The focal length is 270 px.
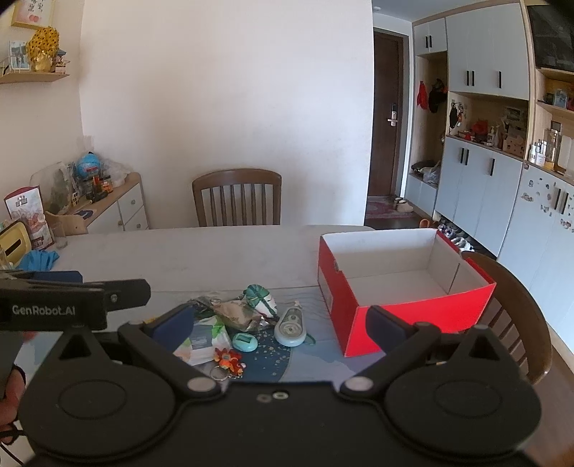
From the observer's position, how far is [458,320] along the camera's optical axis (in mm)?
375

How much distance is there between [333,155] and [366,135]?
0.23 metres

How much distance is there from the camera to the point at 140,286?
167 millimetres

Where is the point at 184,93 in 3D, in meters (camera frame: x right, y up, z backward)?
(-0.488, 0.765, -1.124)

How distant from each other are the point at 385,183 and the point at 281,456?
11.469 feet

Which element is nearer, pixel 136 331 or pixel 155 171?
pixel 136 331

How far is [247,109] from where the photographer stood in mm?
1212

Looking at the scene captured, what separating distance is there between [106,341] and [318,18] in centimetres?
152.2

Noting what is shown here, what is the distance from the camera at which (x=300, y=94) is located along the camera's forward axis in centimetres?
119.8

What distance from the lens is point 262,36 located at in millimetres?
1023

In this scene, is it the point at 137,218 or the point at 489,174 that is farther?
the point at 489,174

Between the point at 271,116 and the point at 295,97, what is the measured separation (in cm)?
16.1

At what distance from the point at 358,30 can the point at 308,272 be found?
1.32 meters

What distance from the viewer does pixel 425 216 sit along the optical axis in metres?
2.64

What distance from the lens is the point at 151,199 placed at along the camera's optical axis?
4.509ft

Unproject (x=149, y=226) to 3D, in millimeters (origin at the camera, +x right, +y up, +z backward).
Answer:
(-785, 113, -1447)

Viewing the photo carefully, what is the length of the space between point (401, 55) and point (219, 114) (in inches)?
102.69

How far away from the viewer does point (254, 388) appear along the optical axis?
56mm

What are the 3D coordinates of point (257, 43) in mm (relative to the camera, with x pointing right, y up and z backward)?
(-119, 995, -1039)

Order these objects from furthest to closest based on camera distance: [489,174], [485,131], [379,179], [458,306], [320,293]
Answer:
1. [379,179]
2. [485,131]
3. [489,174]
4. [320,293]
5. [458,306]

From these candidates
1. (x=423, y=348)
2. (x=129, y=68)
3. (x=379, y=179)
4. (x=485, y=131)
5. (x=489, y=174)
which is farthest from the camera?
(x=379, y=179)

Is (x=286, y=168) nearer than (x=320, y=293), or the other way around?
(x=320, y=293)

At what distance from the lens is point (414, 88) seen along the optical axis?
7.895ft
